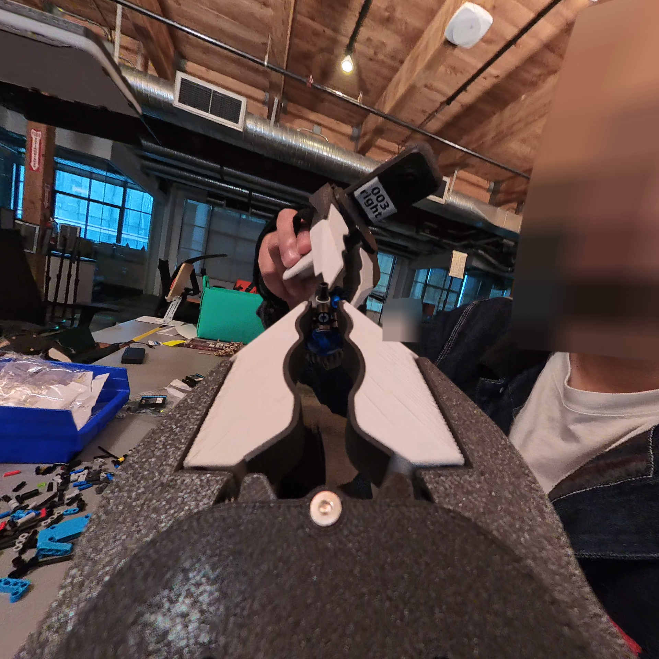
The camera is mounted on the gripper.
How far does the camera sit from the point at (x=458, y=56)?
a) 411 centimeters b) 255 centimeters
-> b)
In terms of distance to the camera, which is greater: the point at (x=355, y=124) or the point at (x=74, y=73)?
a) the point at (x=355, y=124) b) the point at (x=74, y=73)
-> a)
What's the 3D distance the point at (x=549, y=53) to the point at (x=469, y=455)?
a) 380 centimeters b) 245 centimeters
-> a)
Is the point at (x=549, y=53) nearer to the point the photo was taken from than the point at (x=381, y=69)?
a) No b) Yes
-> b)
